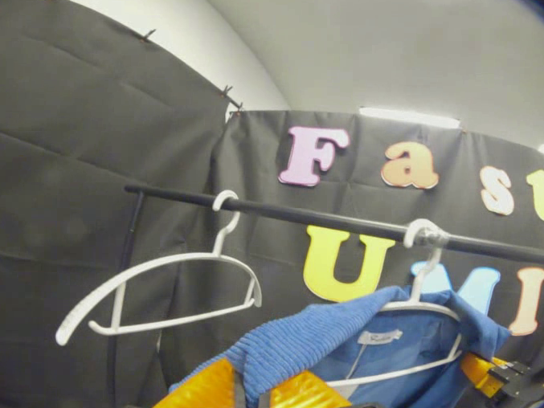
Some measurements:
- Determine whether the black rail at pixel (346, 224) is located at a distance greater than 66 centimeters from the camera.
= No
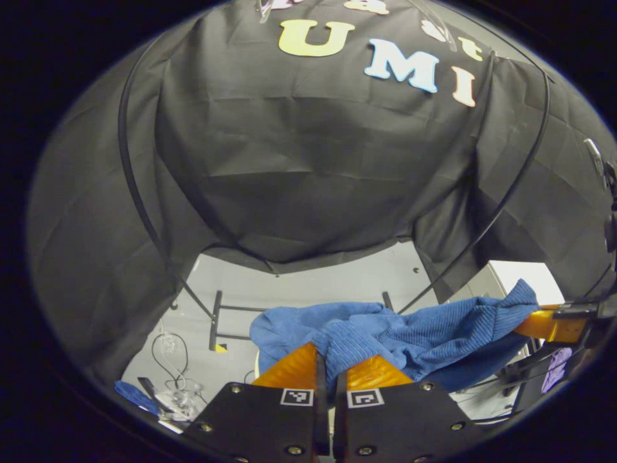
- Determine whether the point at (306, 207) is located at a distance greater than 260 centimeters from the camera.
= No
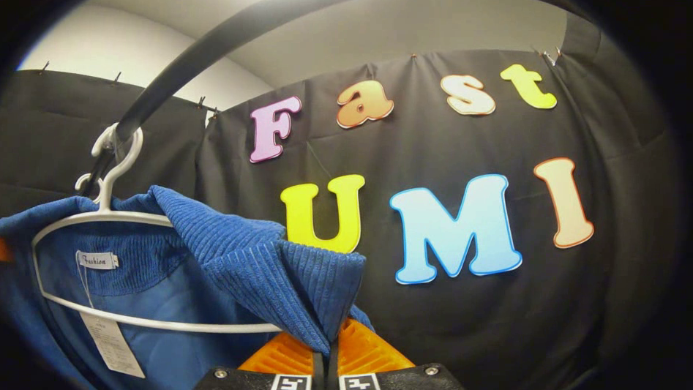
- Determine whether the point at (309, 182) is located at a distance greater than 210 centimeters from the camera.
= No
